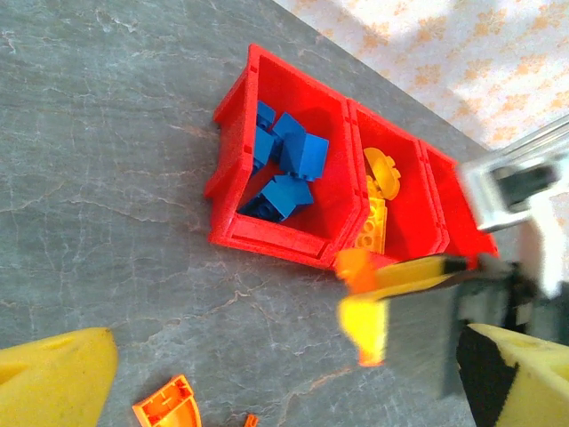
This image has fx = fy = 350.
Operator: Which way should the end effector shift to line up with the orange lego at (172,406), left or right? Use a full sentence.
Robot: From the hand's current position, the orange lego at (172,406) is to the left.
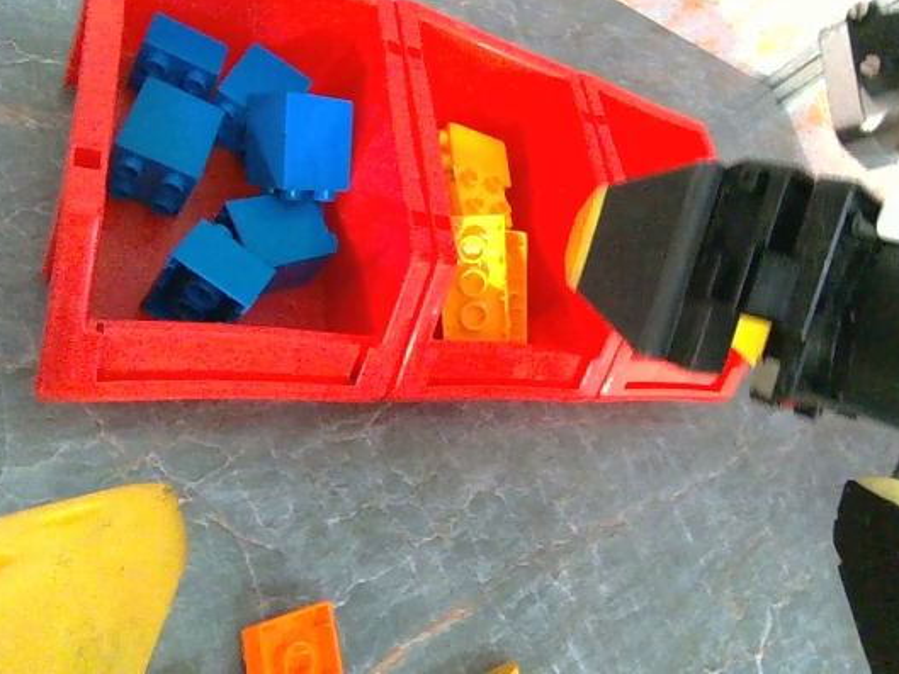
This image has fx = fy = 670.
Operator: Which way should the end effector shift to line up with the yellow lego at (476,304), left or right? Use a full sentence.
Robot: From the hand's current position, the yellow lego at (476,304) is to the left.
